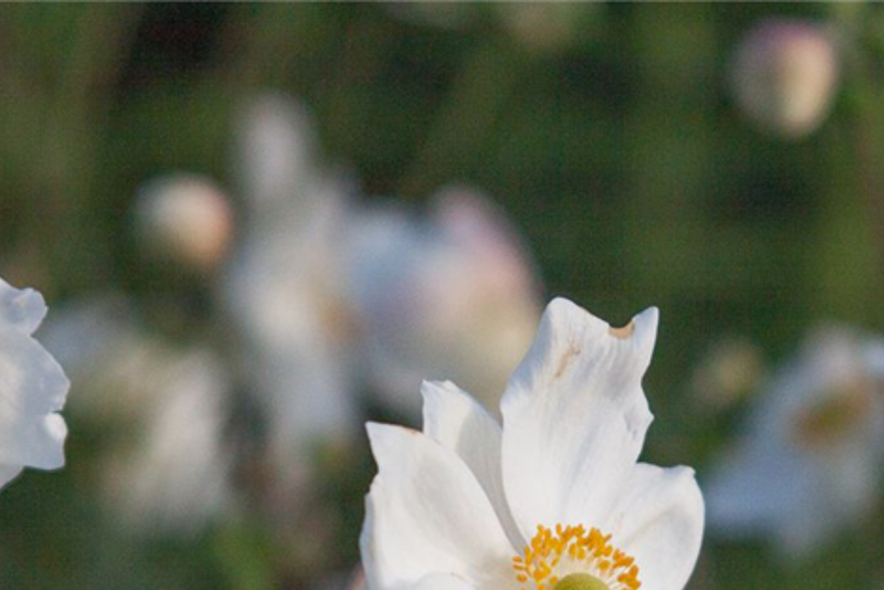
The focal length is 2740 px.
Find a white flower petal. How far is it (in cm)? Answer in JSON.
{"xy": [575, 417], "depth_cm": 30.8}
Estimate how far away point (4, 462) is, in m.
0.298
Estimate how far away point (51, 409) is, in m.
0.294
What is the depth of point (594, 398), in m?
0.307
